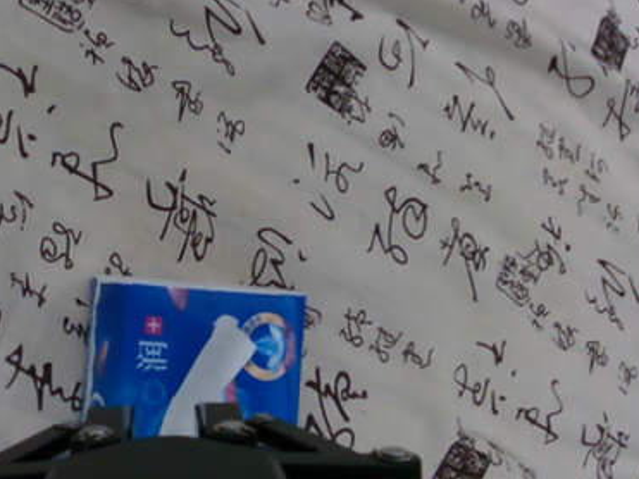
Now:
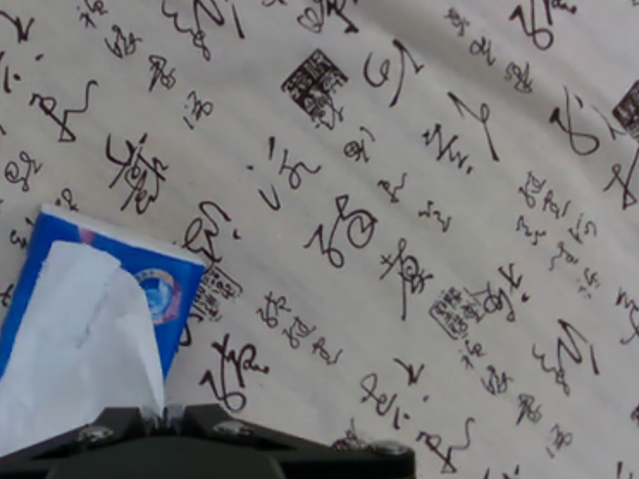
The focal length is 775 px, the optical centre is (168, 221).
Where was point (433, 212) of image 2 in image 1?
[473, 184]
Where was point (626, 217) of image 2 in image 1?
[625, 148]
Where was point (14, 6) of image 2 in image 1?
[12, 55]
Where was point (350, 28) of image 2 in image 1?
[355, 15]
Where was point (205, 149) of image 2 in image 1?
[249, 171]
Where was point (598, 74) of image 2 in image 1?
[571, 19]
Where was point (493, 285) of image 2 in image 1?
[540, 242]
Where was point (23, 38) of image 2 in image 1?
[29, 91]
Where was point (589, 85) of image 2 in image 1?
[567, 30]
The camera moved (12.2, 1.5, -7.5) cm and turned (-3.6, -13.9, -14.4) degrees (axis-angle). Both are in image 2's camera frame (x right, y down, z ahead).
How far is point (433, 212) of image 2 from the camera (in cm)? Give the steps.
Same point in image 1: (473, 184)
Lens distortion: small
Without the rotation = (473, 184) rotated by (3.6, 13.9, 14.4) degrees = (723, 241)
Disparity in x = 723 - 433 = 290 px
Pixels from centre = 723 - 168 = 555 px
Depth = (focal length * move right - pixels from centre * move ahead) / disparity = (775 * 12.2 - 555 * (-7.5)) / 290 = (9455 - (-4162.5)) / 290 = 13617.5 / 290 = 47.0 cm
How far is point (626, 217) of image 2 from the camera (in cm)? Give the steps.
Same point in image 1: (625, 148)
Lens distortion: small
Without the rotation = (625, 148) rotated by (3.6, 13.9, 14.4) degrees = (940, 246)
Disparity in x = 940 - 626 = 314 px
Pixels from centre = 940 - 168 = 772 px
Depth = (focal length * move right - pixels from centre * move ahead) / disparity = (775 * 12.2 - 772 * (-7.5)) / 314 = (9455 - (-5790)) / 314 = 15245 / 314 = 48.6 cm
